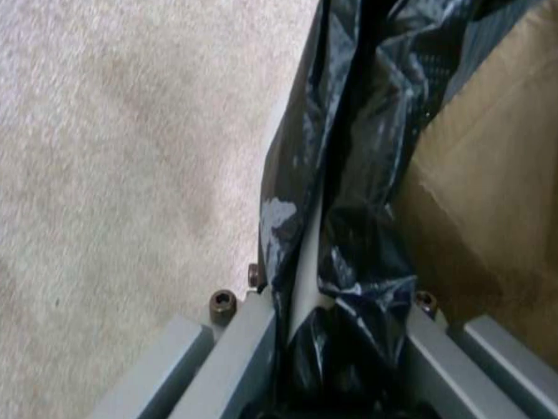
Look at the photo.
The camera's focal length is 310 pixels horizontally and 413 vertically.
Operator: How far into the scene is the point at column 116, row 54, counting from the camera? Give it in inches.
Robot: 12.8 inches
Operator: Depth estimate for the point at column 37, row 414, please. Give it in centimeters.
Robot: 27.8 centimeters
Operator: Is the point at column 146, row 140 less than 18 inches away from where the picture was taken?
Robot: Yes
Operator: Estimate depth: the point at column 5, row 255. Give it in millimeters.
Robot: 261 millimeters
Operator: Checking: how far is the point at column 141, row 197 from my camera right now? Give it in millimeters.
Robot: 344 millimeters
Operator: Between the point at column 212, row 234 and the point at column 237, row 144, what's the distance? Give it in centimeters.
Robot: 10.6 centimeters
